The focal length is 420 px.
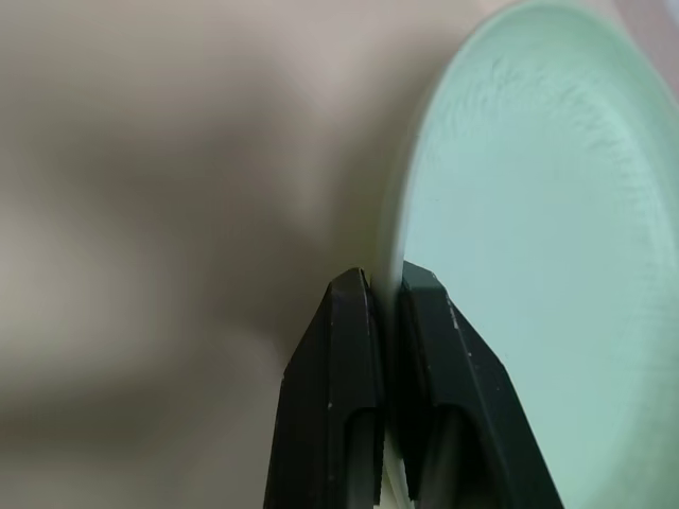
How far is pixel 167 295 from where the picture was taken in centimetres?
9.1

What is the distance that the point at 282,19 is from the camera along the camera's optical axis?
0.13m

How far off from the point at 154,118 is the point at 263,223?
0.117 ft

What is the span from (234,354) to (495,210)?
98 millimetres

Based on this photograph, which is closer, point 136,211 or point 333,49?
point 136,211

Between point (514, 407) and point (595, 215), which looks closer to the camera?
point (514, 407)

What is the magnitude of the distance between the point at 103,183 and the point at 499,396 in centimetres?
8.7

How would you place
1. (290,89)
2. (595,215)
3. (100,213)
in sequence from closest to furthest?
(100,213) < (290,89) < (595,215)

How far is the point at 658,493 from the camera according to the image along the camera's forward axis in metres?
0.16

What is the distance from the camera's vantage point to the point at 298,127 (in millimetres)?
121

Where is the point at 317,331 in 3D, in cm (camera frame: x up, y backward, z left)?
(-1.3, -7.0, 0.3)

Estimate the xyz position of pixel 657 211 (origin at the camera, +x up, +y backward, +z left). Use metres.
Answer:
(0.019, -0.185, -0.144)

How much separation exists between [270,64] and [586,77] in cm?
11.9

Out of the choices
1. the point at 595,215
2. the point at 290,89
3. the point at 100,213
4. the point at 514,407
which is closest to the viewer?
the point at 514,407

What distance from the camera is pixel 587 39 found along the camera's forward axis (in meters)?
0.14

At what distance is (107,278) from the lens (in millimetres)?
85

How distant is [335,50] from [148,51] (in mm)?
61

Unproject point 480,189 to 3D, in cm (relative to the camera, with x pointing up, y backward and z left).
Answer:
(2.1, -13.7, -4.7)

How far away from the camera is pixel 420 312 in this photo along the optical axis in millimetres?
71

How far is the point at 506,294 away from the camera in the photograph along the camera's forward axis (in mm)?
139

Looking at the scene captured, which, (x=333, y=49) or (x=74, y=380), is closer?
(x=74, y=380)

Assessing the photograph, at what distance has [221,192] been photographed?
0.10 meters

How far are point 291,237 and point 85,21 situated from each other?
0.224ft
